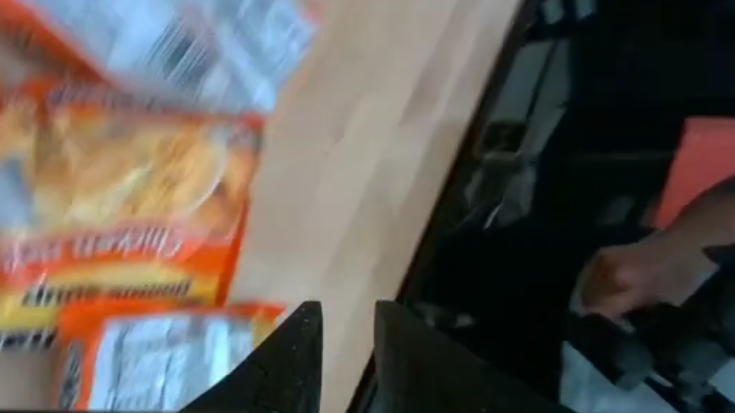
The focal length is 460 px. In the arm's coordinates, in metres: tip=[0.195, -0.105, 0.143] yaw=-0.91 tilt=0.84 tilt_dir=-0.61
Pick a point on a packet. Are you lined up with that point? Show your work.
Packet: at (89, 210)
Going straight down, the gripper lands at: (114, 259)
Gap right in the picture ≈ -0.013 m
Gap up in the picture ≈ 0.021 m
Picture right, in the arm's axes = (cos(yaw), sin(yaw)) = (cos(-0.91), sin(-0.91)) = (0.614, -0.790)
Picture up, in the arm's axes = (-sin(yaw), cos(yaw)) = (0.790, 0.614)
Move = gap right × picture right + gap up × picture up = -0.013 × (0.614, -0.790) + 0.021 × (0.790, 0.614) = (0.009, 0.023) m
New position = tip + move = (0.195, -0.105) + (0.009, 0.023) = (0.204, -0.082) m
Distance to move = √(0.009² + 0.023²) = 0.025 m
Lined up (within 0.02 m)? 0.025 ≥ 0.02, so no
